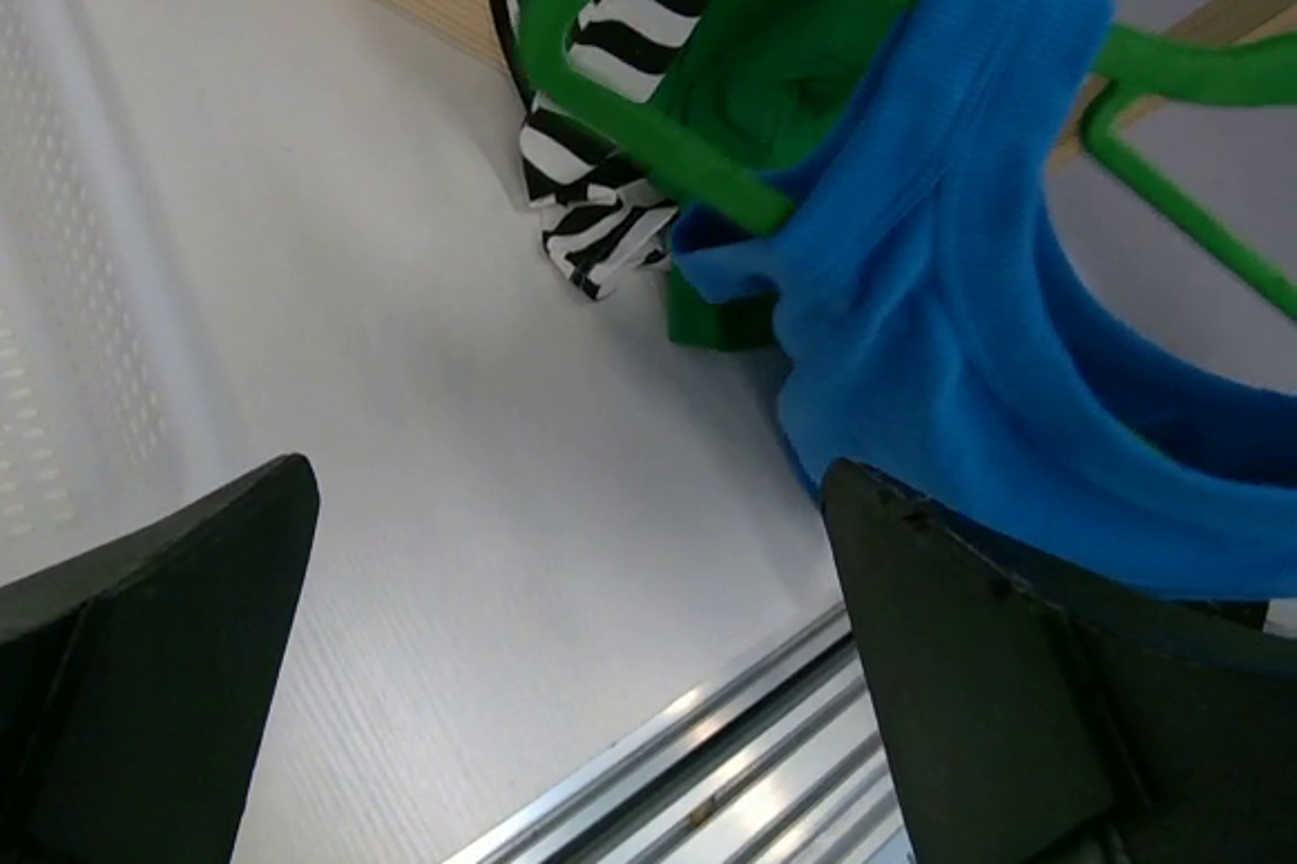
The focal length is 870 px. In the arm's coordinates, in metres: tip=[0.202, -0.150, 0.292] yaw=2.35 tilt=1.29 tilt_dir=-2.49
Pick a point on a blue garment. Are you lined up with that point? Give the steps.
Blue garment: pixel (956, 362)
Going straight down, the gripper lands at: (303, 630)
Gap right in the picture ≈ 0.138 m
Gap up in the picture ≈ 0.061 m
Picture right, in the arm's axes = (cos(yaw), sin(yaw)) = (cos(2.35), sin(2.35)) = (-0.703, 0.711)
Picture up, in the arm's axes = (-sin(yaw), cos(yaw)) = (-0.711, -0.703)
Move = gap right × picture right + gap up × picture up = 0.138 × (-0.703, 0.711) + 0.061 × (-0.711, -0.703) = (-0.140, 0.055) m
Target = tip + move = (0.202, -0.150) + (-0.140, 0.055) = (0.062, -0.095) m
Length of the move = √((-0.140)² + 0.055²) = 0.150 m
Lined up (within 0.02 m)? 0.150 ≥ 0.02, so no
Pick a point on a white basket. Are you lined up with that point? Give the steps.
White basket: pixel (43, 402)
Going straight down, the gripper lands at: (303, 630)
Gap right in the picture ≈ -0.120 m
Gap up in the picture ≈ 0.086 m
Picture right, in the arm's axes = (cos(yaw), sin(yaw)) = (cos(2.35), sin(2.35)) = (-0.703, 0.711)
Picture up, in the arm's axes = (-sin(yaw), cos(yaw)) = (-0.711, -0.703)
Move = gap right × picture right + gap up × picture up = -0.120 × (-0.703, 0.711) + 0.086 × (-0.711, -0.703) = (0.023, -0.146) m
Target = tip + move = (0.202, -0.150) + (0.023, -0.146) = (0.225, -0.296) m
Length of the move = √(0.023² + (-0.146)²) = 0.148 m
Lined up (within 0.02 m)? 0.148 ≥ 0.02, so no
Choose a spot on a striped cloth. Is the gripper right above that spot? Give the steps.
Striped cloth: pixel (606, 217)
Going straight down, the gripper lands at: (303, 630)
Gap right in the picture ≈ 0.139 m
Gap up in the picture ≈ 0.242 m
Picture right, in the arm's axes = (cos(yaw), sin(yaw)) = (cos(2.35), sin(2.35)) = (-0.703, 0.711)
Picture up, in the arm's axes = (-sin(yaw), cos(yaw)) = (-0.711, -0.703)
Move = gap right × picture right + gap up × picture up = 0.139 × (-0.703, 0.711) + 0.242 × (-0.711, -0.703) = (-0.270, -0.071) m
Target = tip + move = (0.202, -0.150) + (-0.270, -0.071) = (-0.068, -0.221) m
Length of the move = √((-0.270)² + (-0.071)²) = 0.279 m
Lined up (within 0.02 m)? 0.279 ≥ 0.02, so no
